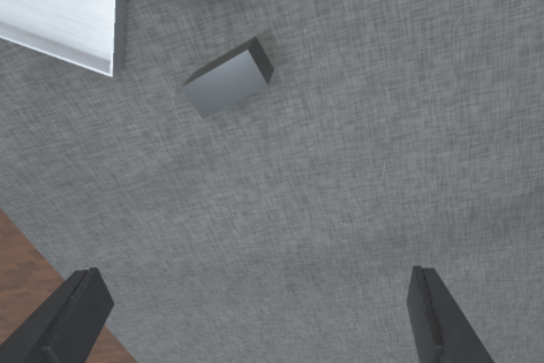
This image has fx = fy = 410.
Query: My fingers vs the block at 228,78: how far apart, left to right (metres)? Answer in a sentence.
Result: Seen from the wrist camera, the block at 228,78 is offset from the fingertips by 0.056 m left.
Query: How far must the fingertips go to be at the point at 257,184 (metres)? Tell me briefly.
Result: Distance from the fingertips to the point at 257,184: 0.354 m.
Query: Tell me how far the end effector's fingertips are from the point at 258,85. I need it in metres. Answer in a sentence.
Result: The distance from the fingertips to the point at 258,85 is 0.272 m.
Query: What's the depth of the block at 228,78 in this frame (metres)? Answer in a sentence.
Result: The range from the camera to the block at 228,78 is 0.349 m.
